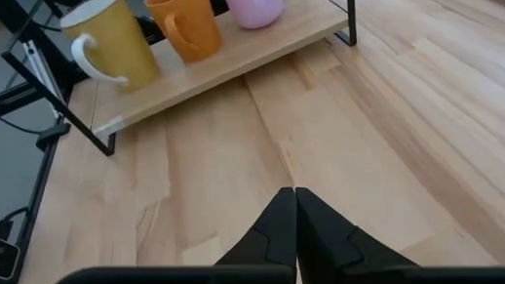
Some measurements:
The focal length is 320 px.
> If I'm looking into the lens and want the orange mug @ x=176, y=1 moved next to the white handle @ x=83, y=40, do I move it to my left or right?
Right.
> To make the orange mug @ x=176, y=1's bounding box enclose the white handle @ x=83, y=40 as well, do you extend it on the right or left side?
Left.
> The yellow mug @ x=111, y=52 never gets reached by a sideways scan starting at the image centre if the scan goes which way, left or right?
Right.
